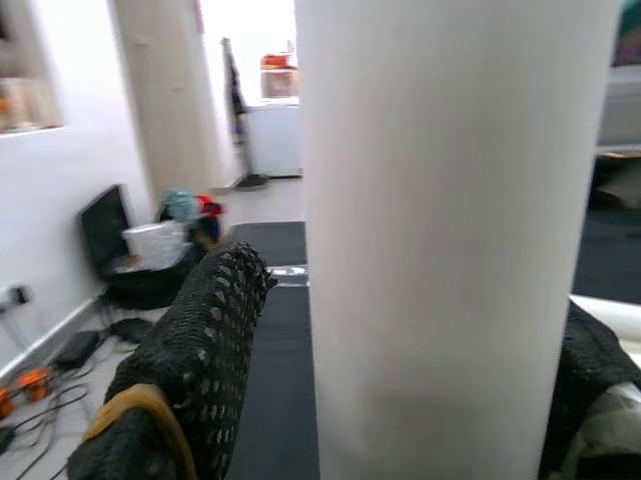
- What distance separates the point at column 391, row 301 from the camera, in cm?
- Approximately 5.8cm.
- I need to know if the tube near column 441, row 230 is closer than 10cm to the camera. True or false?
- True.
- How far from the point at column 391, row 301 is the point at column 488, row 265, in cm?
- Approximately 1.4cm.
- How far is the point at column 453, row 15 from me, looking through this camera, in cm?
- Approximately 4.5cm.
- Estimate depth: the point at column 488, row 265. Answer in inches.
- Approximately 2.1in.
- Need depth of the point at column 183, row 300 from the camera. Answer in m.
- Approximately 0.070m.
